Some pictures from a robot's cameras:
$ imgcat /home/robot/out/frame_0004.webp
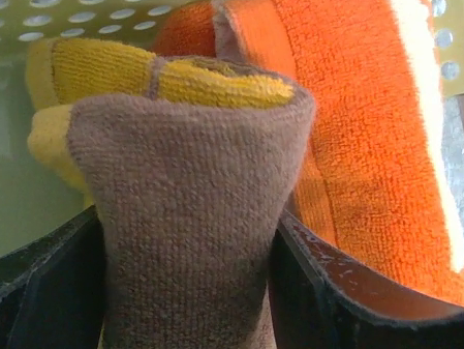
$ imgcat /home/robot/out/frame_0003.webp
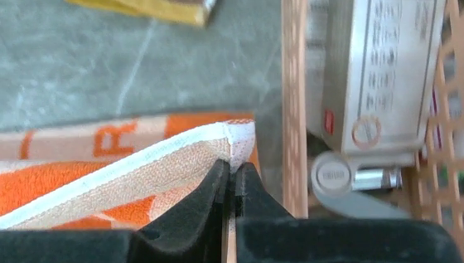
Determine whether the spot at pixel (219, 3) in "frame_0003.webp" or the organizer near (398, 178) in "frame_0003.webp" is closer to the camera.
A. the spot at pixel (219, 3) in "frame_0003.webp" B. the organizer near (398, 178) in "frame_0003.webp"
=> B.
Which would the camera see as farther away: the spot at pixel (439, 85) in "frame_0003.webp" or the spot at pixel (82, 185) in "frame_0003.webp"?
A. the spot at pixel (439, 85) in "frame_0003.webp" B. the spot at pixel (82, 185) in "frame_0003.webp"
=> A.
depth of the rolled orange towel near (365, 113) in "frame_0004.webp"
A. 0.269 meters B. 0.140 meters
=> B.
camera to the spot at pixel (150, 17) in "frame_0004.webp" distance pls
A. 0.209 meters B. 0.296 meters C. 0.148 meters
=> C.
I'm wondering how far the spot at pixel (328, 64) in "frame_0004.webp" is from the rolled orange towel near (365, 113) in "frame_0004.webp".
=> 0.019 meters
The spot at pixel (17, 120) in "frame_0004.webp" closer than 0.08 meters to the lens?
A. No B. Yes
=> A.
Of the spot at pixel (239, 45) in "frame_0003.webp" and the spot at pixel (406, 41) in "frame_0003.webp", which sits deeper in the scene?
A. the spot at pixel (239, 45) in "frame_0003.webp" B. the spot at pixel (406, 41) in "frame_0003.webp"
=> A.
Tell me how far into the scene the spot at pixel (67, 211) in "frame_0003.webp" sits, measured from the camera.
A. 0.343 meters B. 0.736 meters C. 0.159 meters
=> C.
